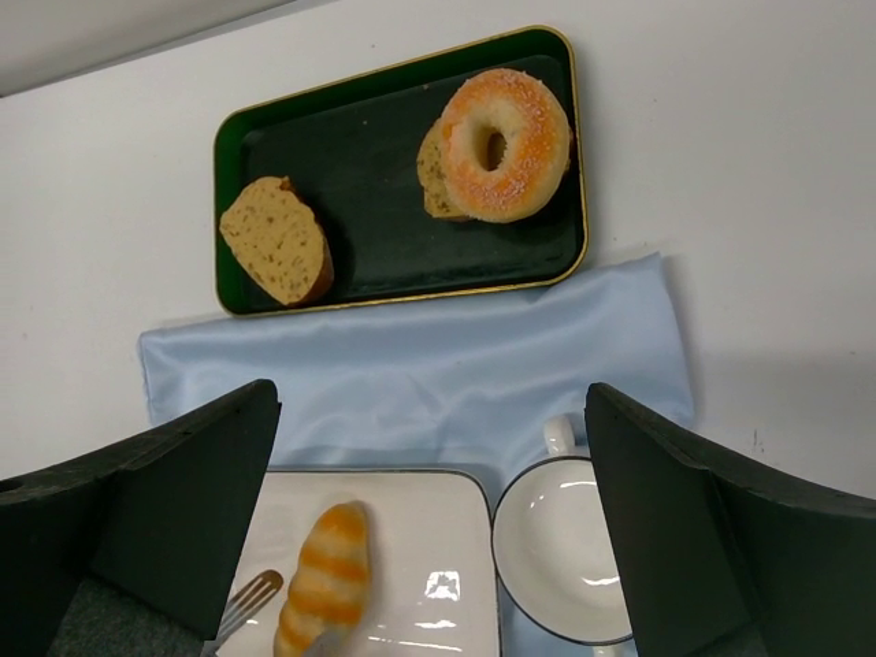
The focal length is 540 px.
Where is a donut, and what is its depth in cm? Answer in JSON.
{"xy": [507, 133], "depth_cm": 32.7}
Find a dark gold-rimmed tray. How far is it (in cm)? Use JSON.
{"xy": [345, 137], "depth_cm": 43.6}
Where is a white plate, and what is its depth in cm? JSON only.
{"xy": [433, 602], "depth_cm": 37.2}
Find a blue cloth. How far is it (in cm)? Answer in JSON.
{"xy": [442, 382], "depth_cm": 38.9}
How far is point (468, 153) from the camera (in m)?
0.336
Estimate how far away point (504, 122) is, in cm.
32.8
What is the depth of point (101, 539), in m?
0.078
